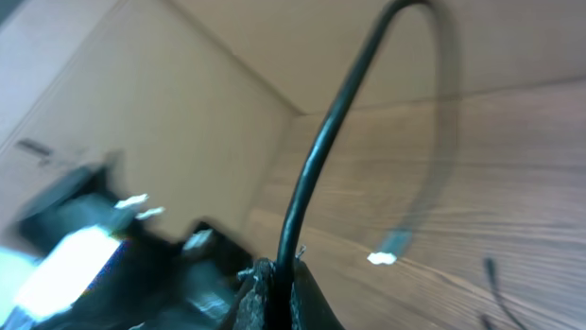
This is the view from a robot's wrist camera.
From where this photo was taken, how far away is the point at (372,214)? Close to 0.688 m.
What is the depth value of the point at (314,62)? 0.820 m or so.
Could you estimate how far the point at (158,29) is from the camera? I'd say 0.902 m.
